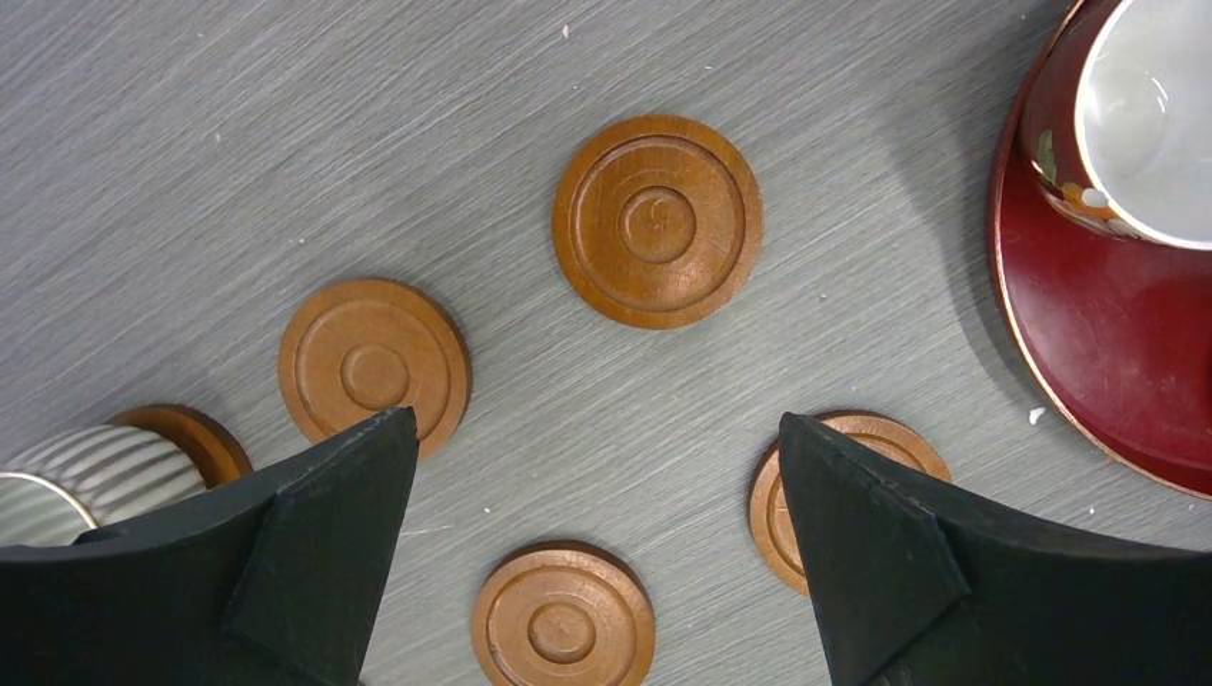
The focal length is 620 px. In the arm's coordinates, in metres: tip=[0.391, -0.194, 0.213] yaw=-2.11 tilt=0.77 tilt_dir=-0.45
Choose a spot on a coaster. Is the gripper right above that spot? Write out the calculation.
Coaster: pixel (658, 220)
Spot straight below the gripper: (630, 343)
Offset right in the image: about 0.014 m
Offset up in the image: about 0.066 m
Image right, in the arm's axes = (cos(yaw), sin(yaw)) = (cos(-2.11), sin(-2.11)) = (-0.513, -0.858)
Image up, in the arm's axes = (-sin(yaw), cos(yaw)) = (0.858, -0.513)
Move = offset right * image right + offset up * image up = 0.014 * (-0.513, -0.858) + 0.066 * (0.858, -0.513) = (0.049, -0.046) m
Goal = tip + move = (0.391, -0.194) + (0.049, -0.046) = (0.440, -0.240) m
Distance to move = sqrt(0.049^2 + (-0.046)^2) = 0.067 m
Lined up (within 0.02 m)? 0.067 >= 0.02, so no
